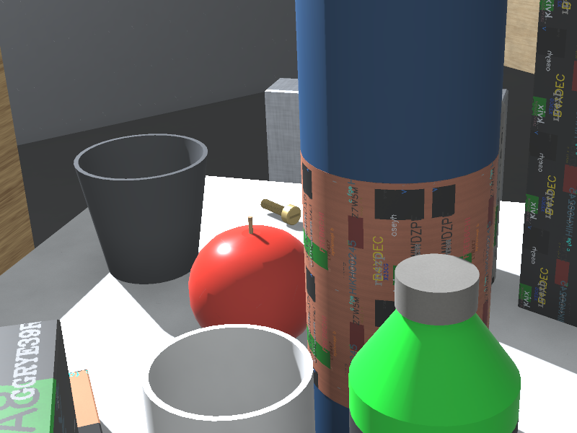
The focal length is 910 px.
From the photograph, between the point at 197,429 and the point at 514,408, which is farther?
the point at 197,429

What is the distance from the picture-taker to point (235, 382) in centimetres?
43.4

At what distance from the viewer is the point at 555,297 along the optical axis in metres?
0.559

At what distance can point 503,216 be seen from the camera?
0.707 meters

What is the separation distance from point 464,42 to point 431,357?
0.121m

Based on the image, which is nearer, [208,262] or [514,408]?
[514,408]

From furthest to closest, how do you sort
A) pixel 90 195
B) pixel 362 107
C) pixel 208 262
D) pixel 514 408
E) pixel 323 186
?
pixel 90 195, pixel 208 262, pixel 323 186, pixel 362 107, pixel 514 408

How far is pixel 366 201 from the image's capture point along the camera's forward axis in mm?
377

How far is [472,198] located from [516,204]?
1.184ft

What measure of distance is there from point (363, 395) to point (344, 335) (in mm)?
79

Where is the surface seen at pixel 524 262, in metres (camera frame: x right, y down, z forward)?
(0.146, 0.028, 0.566)

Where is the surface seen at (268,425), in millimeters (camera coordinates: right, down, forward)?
(-8, 83, 365)

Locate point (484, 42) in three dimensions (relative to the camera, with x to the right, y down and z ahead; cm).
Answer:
(7.7, -6.8, 35.7)

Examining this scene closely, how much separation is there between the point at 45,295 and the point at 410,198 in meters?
0.334

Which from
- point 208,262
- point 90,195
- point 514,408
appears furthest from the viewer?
point 90,195

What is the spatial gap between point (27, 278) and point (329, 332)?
30.5 cm

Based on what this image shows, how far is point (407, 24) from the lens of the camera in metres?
0.344

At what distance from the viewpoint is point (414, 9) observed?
1.119ft

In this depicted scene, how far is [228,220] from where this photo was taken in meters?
0.722

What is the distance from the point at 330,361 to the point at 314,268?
4.5 cm

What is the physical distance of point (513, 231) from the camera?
0.683m

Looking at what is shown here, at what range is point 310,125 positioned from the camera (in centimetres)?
38.6
